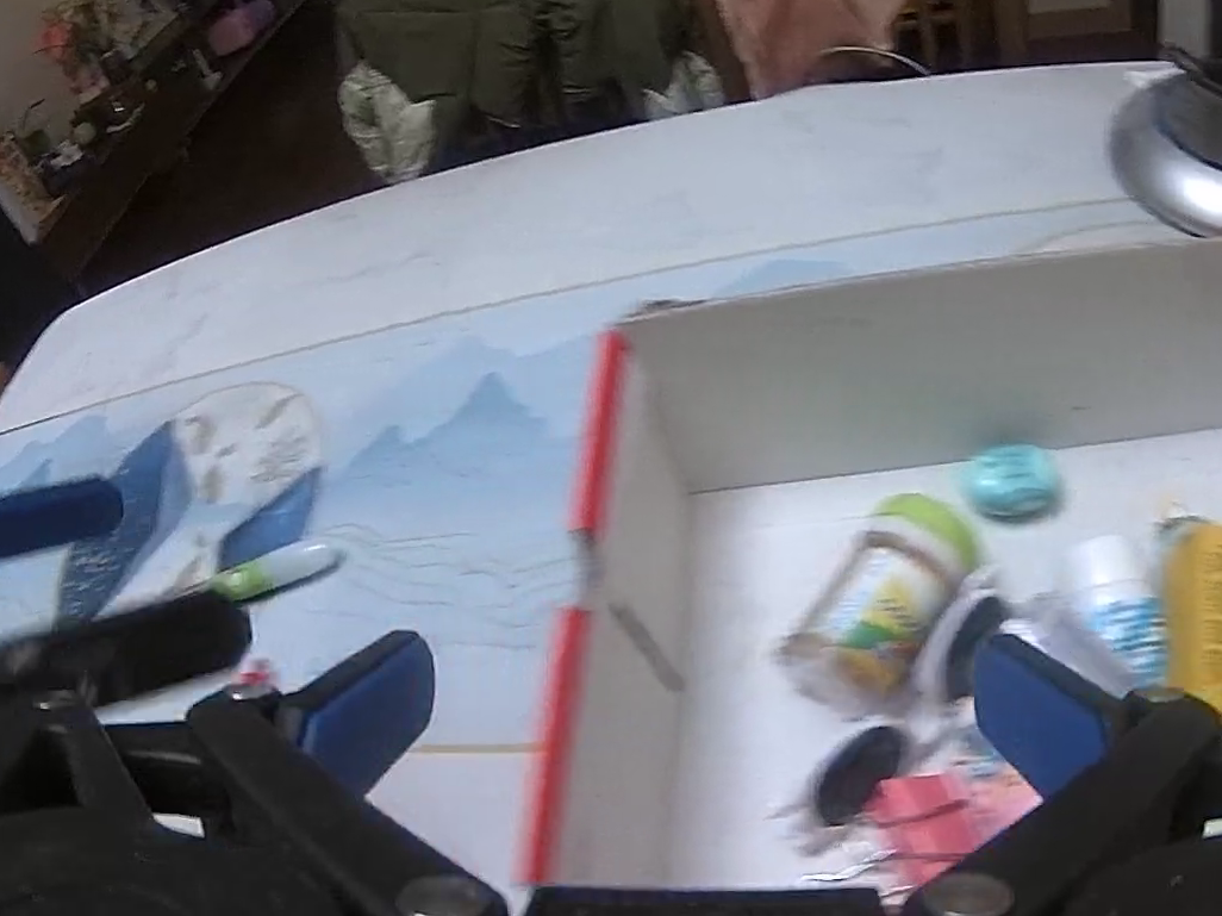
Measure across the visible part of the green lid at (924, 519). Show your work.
Physical size ≈ 3.9 cm
Endpoints: (890, 499), (979, 552)
Size in pixels = √((979 − 890)² + (552 − 499)²) = 104 px
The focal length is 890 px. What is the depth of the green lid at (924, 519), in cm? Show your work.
Distance = focal length × physical size ÷ size in pixels = 890 × 3.9 ÷ 104 = 33.4 cm
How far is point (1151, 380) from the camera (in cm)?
33.9
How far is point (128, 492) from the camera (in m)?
0.54
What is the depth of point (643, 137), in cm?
63.3
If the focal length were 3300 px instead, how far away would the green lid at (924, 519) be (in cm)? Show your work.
Distance = focal length × physical size ÷ size in pixels = 3300 × 3.9 ÷ 104 = 123.8 cm
